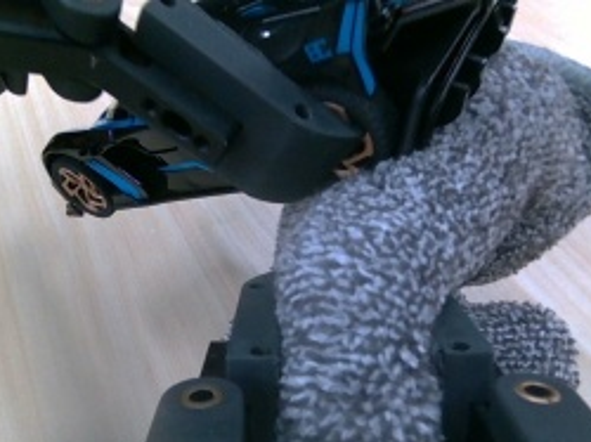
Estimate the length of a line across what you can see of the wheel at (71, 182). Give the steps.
Real span ~ 2.2 cm
Edge pixels: (49, 166), (113, 211)
Span in pixels = sqrt((113 - 49)**2 + (211 - 166)**2) = 78 px
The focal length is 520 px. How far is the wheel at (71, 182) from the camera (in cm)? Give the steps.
Depth = focal length * real span / span in pixels = 520 * 2.2 / 78 = 14.7 cm
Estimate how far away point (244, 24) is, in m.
0.106
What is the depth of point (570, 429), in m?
0.062
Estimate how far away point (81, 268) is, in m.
0.237
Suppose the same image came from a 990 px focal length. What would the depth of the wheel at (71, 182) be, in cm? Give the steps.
Depth = focal length * real span / span in pixels = 990 * 2.2 / 78 = 27.9 cm
